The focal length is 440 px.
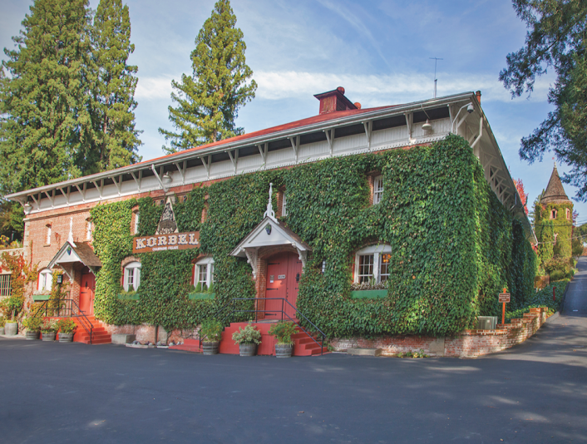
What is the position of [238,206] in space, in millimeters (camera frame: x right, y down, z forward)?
(-2202, -614, 17681)

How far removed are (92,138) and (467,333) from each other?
99.7ft

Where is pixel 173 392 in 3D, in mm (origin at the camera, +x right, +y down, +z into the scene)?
(-2318, 3297, 8569)

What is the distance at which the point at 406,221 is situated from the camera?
13487 millimetres

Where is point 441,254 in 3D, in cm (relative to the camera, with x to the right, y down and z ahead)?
(426, 95, 1278)

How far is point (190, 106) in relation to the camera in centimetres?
3379

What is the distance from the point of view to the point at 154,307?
1944 centimetres

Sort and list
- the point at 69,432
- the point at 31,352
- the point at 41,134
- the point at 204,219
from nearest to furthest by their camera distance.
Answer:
the point at 69,432
the point at 31,352
the point at 204,219
the point at 41,134

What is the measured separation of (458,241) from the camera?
12576mm

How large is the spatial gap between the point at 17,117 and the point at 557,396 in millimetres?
32948

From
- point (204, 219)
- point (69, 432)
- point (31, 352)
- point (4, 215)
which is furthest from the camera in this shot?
point (4, 215)

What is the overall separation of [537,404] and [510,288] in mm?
14407

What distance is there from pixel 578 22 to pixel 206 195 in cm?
1556

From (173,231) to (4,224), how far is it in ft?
73.0

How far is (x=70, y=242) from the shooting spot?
22.1 m

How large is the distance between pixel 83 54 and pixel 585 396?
117ft

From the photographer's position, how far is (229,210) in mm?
17885

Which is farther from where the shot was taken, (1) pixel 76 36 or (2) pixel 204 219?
(1) pixel 76 36

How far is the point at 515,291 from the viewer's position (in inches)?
842

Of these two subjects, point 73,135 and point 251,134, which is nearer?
point 251,134

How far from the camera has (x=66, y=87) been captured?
30661 millimetres

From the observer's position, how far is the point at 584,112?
15.1 m

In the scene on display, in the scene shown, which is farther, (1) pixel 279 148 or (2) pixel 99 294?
(2) pixel 99 294
